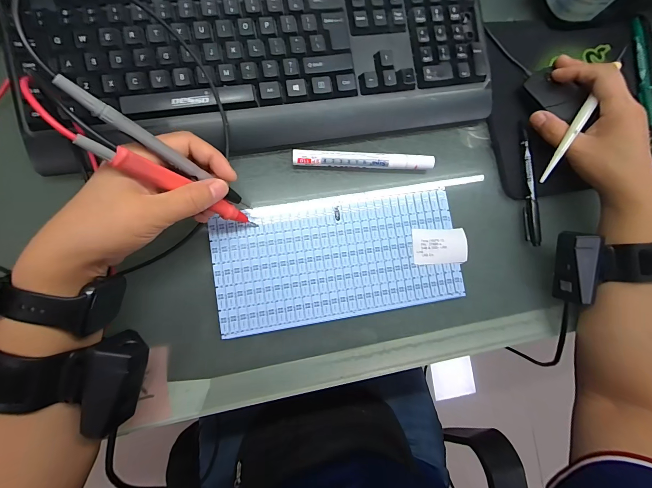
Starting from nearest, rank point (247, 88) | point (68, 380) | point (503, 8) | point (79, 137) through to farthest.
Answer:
point (79, 137)
point (68, 380)
point (247, 88)
point (503, 8)

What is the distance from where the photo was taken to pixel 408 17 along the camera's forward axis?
0.293m

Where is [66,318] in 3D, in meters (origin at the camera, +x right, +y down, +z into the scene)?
(-0.165, 0.047, 0.190)

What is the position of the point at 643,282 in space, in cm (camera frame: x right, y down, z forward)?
(28.9, 3.5, 27.2)

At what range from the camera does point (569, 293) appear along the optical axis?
0.298m

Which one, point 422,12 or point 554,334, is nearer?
point 422,12

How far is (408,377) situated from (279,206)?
1.287 feet

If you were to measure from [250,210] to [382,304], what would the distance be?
0.515 feet

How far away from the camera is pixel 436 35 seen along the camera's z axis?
29.6 cm

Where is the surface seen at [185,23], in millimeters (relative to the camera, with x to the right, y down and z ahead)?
(-123, -193, 261)

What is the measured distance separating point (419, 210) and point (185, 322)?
9.94 inches

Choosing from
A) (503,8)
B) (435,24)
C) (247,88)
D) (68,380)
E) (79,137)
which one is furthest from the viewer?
(503,8)

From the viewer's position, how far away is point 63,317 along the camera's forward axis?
0.189 metres

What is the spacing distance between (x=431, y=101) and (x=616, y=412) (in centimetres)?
34.7

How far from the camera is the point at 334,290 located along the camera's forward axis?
289mm

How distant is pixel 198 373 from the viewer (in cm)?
27.0

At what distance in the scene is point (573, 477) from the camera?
0.264m

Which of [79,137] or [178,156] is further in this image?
[178,156]

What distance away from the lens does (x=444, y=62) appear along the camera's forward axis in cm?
29.8

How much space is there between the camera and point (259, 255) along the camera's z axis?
0.283 m

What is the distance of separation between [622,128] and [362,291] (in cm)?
28.4

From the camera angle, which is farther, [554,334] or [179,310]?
[554,334]

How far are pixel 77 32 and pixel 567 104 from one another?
461mm
